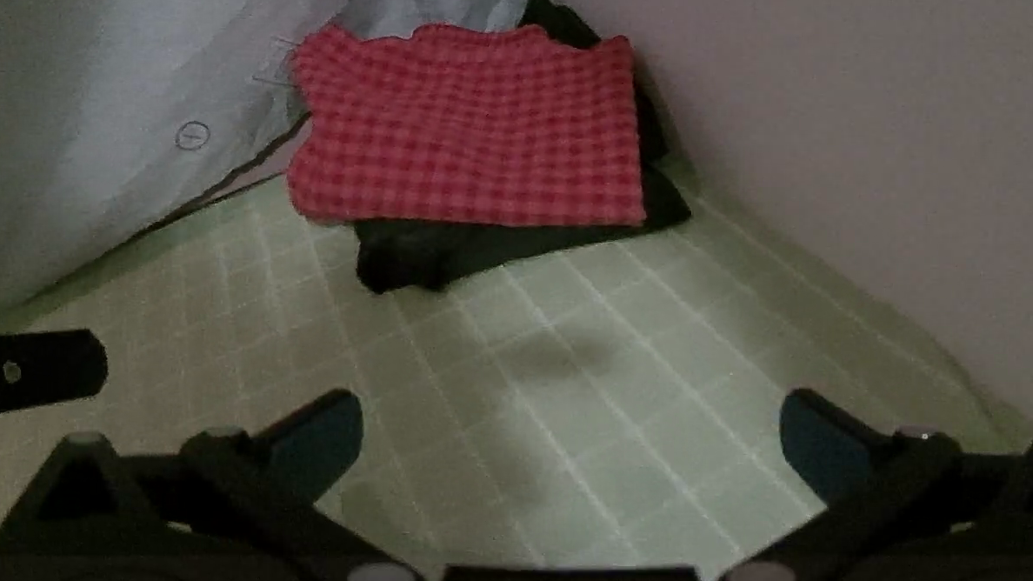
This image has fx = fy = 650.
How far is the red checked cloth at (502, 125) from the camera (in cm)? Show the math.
Actual size ~ 22.1 cm
Endpoints: (311, 121), (636, 128)
Apparent size = sqrt((636 - 311)**2 + (128 - 121)**2) = 325 px
Depth = focal length * actual size / apparent size = 650 * 22.1 / 325 = 44.2 cm
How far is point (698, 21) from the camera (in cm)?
40.1
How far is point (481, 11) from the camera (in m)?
0.555
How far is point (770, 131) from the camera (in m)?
0.380
